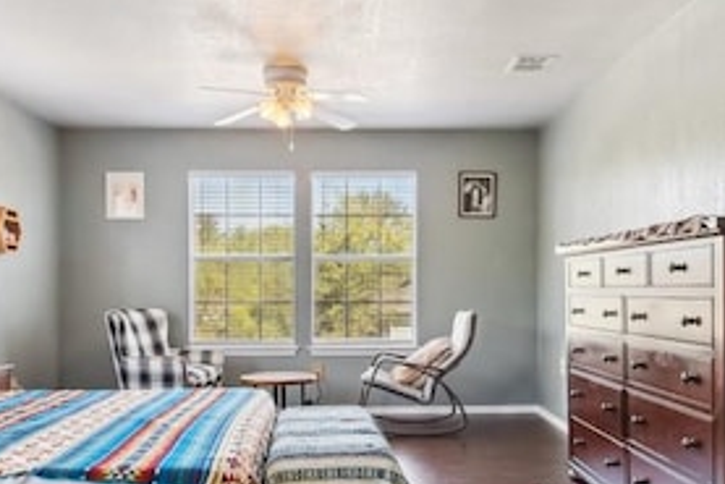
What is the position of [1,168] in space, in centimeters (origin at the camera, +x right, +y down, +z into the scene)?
(-254, -50, 574)

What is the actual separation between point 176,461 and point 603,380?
2031 mm

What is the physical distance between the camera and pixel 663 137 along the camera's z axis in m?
4.34

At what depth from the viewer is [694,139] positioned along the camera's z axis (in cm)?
395

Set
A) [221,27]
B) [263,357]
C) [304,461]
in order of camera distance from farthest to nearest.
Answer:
[263,357], [221,27], [304,461]

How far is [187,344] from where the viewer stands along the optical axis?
6910mm

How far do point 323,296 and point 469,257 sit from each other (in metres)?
1.32

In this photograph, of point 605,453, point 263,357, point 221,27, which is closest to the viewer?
point 605,453

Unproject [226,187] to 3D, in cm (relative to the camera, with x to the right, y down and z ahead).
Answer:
(-117, -45, 701)

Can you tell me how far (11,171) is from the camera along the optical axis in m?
5.92

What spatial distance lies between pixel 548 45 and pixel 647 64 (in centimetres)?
55

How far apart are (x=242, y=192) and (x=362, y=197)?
3.41ft

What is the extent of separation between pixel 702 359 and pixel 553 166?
4146mm

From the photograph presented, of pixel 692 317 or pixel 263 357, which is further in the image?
pixel 263 357

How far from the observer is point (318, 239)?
6998mm

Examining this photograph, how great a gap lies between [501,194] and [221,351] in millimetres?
2774

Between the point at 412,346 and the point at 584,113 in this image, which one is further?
the point at 412,346

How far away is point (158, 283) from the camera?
6.91 m

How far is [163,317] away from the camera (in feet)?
22.1

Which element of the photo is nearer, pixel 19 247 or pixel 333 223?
pixel 19 247

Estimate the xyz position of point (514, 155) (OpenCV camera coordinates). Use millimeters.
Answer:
(1315, -726, 7092)

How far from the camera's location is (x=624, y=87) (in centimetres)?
493

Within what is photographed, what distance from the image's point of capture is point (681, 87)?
4096mm
